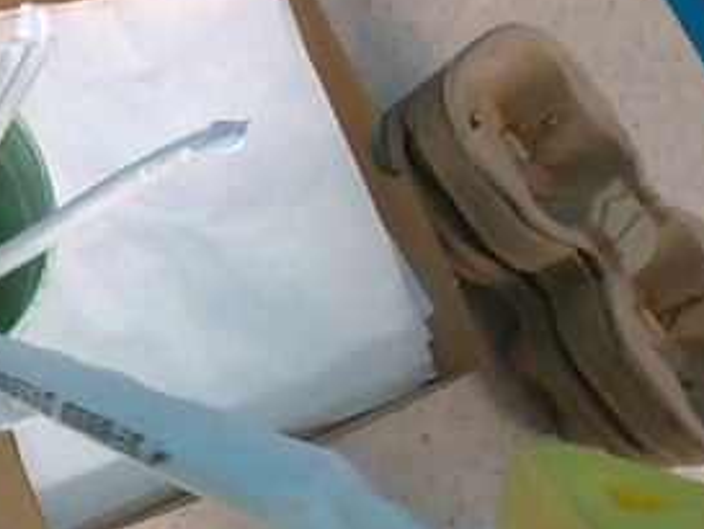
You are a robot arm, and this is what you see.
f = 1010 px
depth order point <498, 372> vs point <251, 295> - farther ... Point <498, 372>.
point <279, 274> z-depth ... 44.3 cm.
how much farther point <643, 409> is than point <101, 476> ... 10.2 cm.
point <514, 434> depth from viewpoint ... 52.5 cm.
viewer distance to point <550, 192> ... 51.4 cm.
